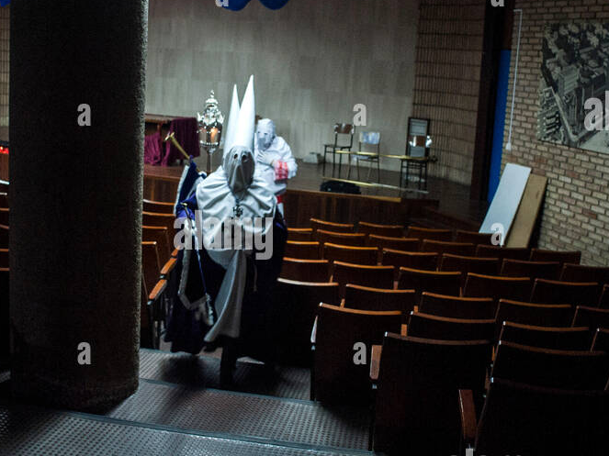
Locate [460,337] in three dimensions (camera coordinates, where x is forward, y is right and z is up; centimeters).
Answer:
(486, 86, -61)

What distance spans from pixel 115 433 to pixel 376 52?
16272 mm

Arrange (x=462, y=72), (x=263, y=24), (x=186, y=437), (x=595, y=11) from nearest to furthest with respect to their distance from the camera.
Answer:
(x=186, y=437), (x=595, y=11), (x=462, y=72), (x=263, y=24)

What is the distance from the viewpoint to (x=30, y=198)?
182 inches

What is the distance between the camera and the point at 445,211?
44.6 feet

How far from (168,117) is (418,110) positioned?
19.2 feet

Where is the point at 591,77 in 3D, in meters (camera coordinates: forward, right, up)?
(10.58, 3.32, 1.74)

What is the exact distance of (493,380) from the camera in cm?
344

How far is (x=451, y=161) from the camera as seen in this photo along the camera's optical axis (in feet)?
57.8

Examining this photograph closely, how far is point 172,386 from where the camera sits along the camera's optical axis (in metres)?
5.28

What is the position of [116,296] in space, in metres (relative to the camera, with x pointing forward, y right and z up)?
(4.77, -1.06, -0.39)

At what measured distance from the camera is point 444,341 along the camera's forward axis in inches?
173

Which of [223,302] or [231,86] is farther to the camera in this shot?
[231,86]

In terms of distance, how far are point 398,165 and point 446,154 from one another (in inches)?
65.3

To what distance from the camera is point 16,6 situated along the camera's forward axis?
4507mm

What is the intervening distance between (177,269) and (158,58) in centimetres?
1726

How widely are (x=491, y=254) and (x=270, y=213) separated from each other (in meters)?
3.35

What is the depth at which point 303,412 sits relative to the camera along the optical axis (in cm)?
505

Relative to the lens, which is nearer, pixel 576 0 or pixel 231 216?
pixel 231 216

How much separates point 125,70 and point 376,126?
49.7ft

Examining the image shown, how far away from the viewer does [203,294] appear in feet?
18.5

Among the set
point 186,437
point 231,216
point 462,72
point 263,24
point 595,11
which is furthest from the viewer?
point 263,24

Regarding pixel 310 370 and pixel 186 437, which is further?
pixel 310 370
